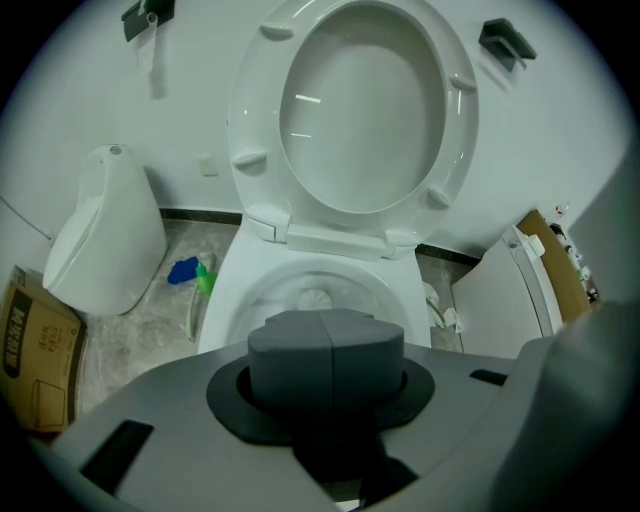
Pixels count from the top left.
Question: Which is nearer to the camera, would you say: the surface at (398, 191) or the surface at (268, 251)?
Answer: The surface at (398, 191)

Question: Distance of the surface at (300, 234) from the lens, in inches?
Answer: 9.6 in

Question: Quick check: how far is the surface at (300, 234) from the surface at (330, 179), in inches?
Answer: 4.0 in

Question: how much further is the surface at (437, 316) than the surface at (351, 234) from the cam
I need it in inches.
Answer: 14.7 in

